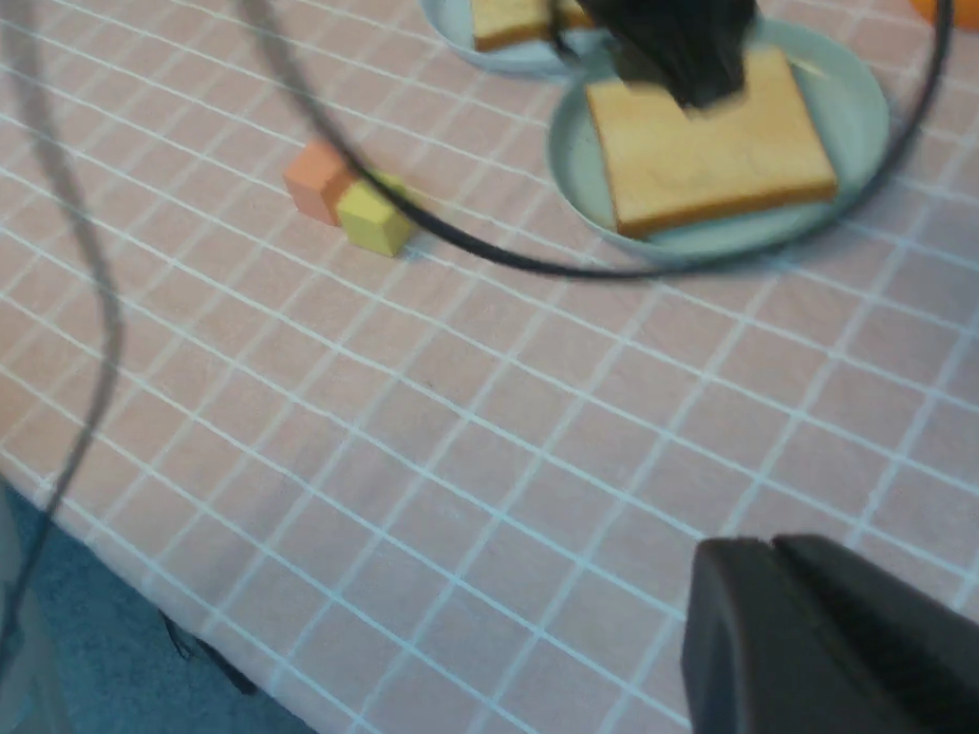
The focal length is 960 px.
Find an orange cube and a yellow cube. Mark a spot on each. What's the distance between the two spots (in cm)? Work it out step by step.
Orange cube: pixel (316, 176), depth ≈ 60.1 cm
Yellow cube: pixel (377, 229), depth ≈ 57.8 cm
Difference across the image ≈ 5.3 cm
Depth difference = 60.1 − 57.8 = 2.3 cm
Distance = √(difference across the image² + depth difference²) = √(5.3² + 2.3²) = 5.8 cm
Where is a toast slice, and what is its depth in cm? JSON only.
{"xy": [729, 161], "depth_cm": 54.0}
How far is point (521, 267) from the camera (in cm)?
56.4
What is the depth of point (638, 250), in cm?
54.0
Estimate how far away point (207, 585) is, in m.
0.511
